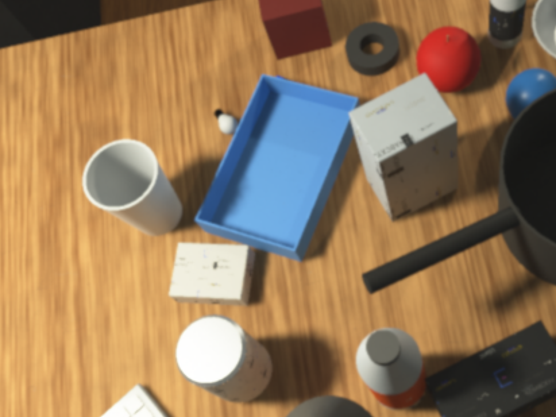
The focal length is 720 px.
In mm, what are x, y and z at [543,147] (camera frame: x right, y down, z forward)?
(316, -74, 834)

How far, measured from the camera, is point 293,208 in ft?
2.889

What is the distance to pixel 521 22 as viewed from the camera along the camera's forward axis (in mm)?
871

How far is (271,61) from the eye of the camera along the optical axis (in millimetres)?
981

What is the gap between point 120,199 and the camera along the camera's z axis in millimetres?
899

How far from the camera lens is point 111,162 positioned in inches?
34.14

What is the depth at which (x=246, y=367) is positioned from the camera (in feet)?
2.361

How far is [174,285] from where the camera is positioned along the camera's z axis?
0.847 meters

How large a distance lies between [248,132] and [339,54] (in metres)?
0.161

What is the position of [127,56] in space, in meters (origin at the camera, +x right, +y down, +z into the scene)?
(-0.203, -0.207, 1.040)

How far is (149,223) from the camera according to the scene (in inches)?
34.12

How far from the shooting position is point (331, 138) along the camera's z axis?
0.908 meters

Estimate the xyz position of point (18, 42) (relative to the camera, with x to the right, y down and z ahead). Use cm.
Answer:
(-61.8, -39.4, 186.1)
